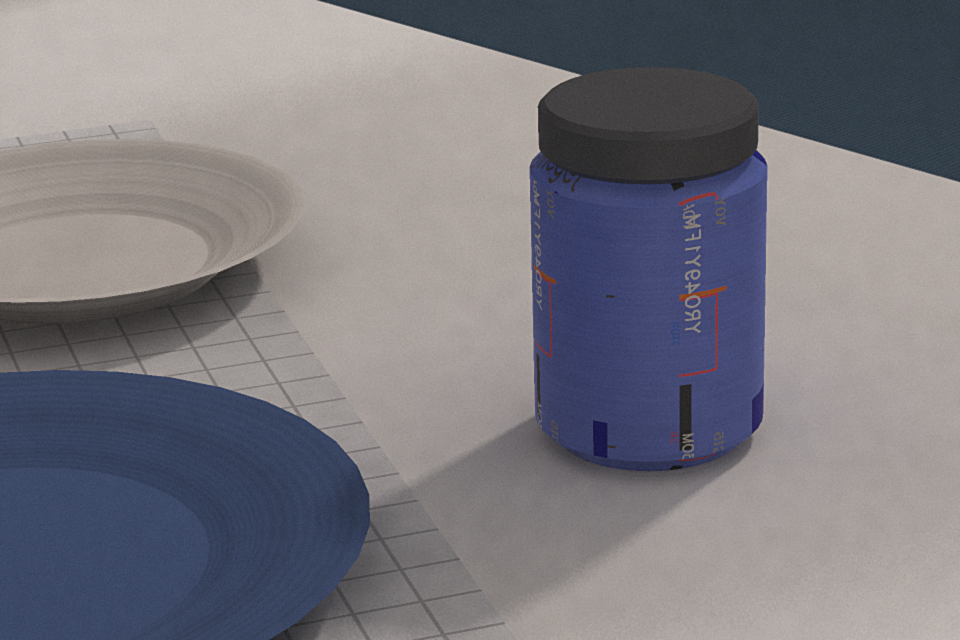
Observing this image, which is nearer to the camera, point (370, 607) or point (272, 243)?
point (370, 607)

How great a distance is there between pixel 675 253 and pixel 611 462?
2.65 inches

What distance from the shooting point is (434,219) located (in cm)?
92.9

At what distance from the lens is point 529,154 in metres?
0.990

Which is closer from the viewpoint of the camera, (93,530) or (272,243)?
(93,530)

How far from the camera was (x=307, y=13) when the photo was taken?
46.32 inches

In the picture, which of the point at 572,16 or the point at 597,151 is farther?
the point at 572,16

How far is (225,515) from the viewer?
0.704m

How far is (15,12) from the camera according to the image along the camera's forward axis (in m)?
1.192

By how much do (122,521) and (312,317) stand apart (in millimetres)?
157

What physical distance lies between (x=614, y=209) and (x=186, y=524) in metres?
0.144

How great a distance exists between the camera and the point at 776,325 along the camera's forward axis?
0.831 metres

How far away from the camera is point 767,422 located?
0.765 meters

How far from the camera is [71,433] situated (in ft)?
2.457

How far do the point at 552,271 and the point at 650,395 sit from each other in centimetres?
4.4

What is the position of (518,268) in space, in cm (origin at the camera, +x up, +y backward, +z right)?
(1.8, -88.3, 1.3)

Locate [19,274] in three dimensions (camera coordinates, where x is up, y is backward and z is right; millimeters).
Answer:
(15, -878, -156)

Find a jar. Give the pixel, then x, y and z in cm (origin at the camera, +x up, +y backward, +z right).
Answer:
(648, 267), at (1.4, -70.7, 4.6)
